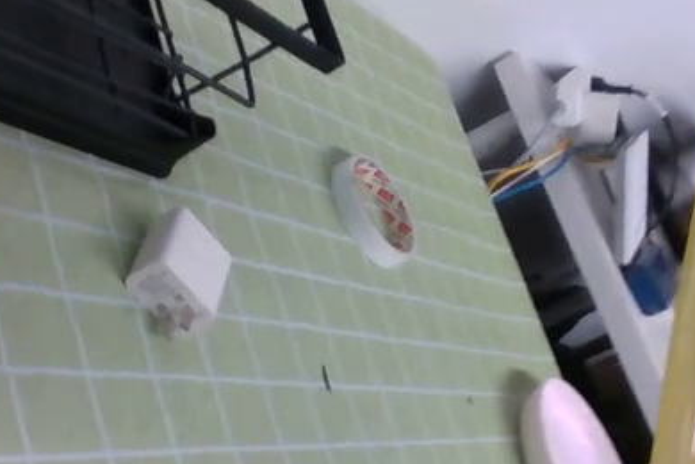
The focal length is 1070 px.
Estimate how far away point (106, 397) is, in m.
0.50
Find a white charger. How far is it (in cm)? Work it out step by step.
Pixel: (179, 272)
Endpoints: (145, 239), (217, 311)
Span in pixels = sqrt((217 - 145)^2 + (311 - 239)^2) = 102 px
True span ≈ 5.3 cm
Depth = focal length * true span / span in pixels = 1070 * 5.3 / 102 = 55.6 cm
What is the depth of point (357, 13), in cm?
102.6
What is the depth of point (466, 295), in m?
0.92
